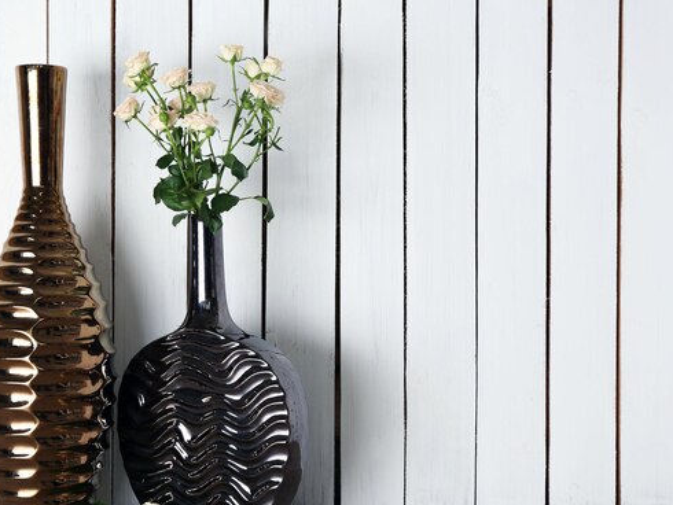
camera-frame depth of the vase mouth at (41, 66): 170.9 cm
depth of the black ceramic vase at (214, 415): 165.9 cm
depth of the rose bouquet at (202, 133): 178.2 cm
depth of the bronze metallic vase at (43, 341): 165.8 cm
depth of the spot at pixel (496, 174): 182.7 cm
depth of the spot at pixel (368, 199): 182.1 cm
